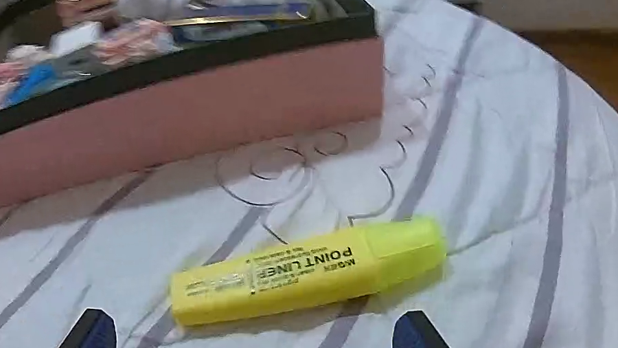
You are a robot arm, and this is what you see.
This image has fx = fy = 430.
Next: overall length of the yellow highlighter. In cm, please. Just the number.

10.1

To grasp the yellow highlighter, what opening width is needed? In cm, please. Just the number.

2.4

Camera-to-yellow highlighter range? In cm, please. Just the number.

14.3

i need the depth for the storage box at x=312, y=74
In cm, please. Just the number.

19.0

